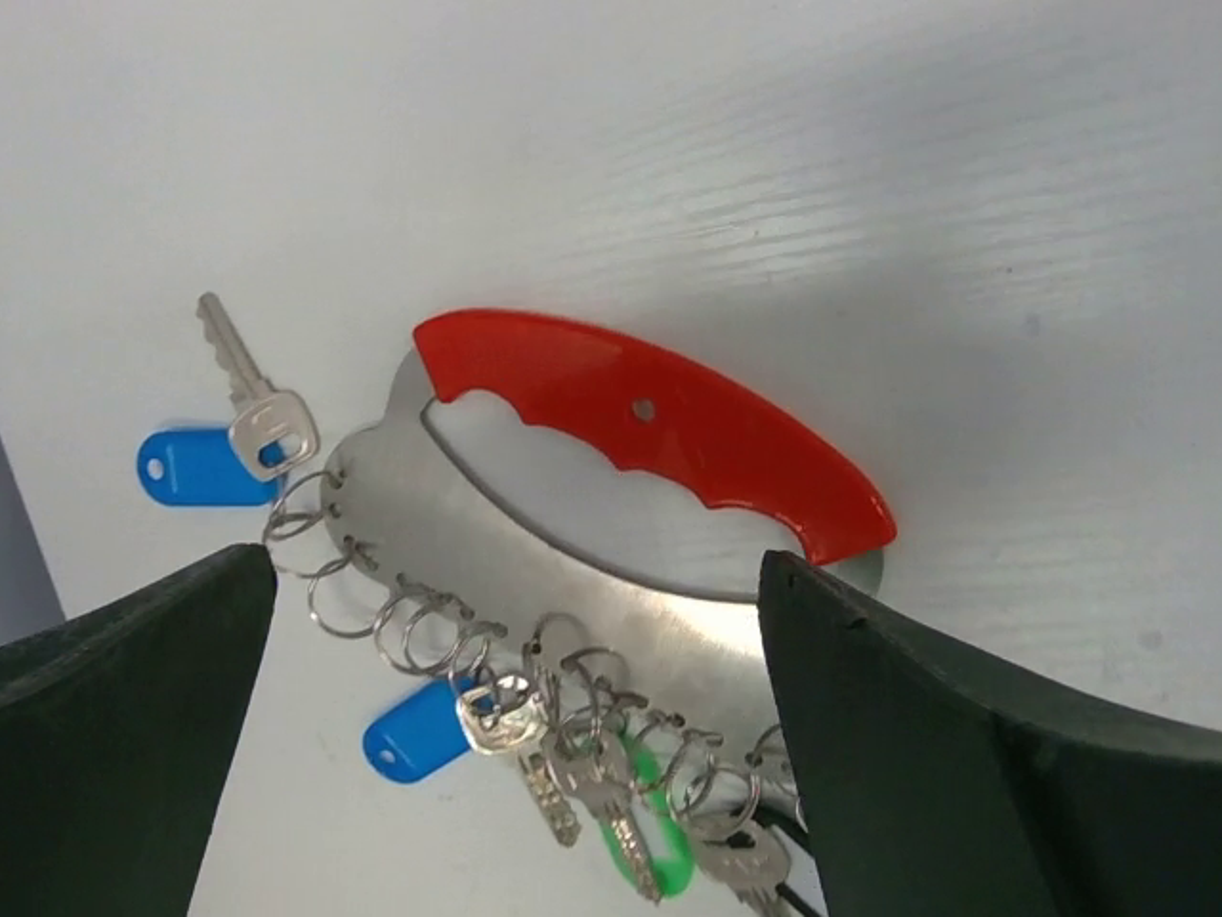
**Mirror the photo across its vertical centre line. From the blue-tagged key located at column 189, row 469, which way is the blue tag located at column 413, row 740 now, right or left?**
left

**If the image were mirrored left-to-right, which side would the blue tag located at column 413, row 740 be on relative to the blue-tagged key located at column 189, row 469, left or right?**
left

